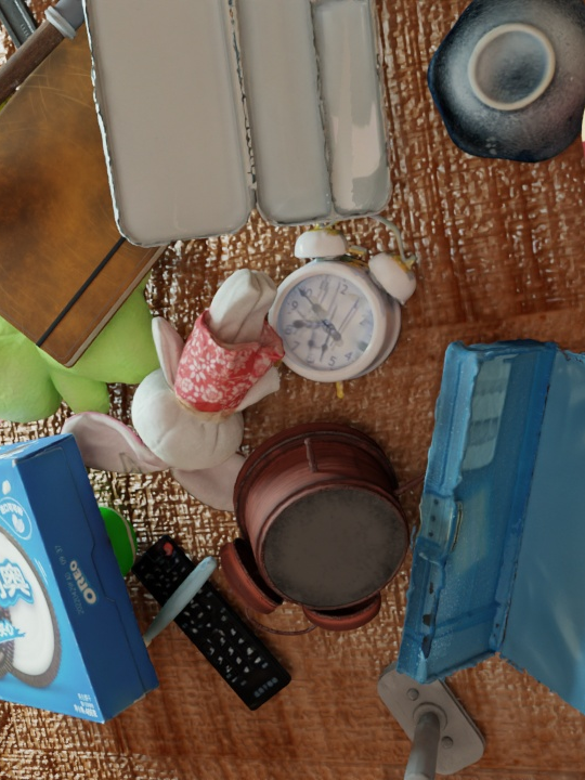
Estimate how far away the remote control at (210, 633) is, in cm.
78.9
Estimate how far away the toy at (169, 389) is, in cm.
68.6
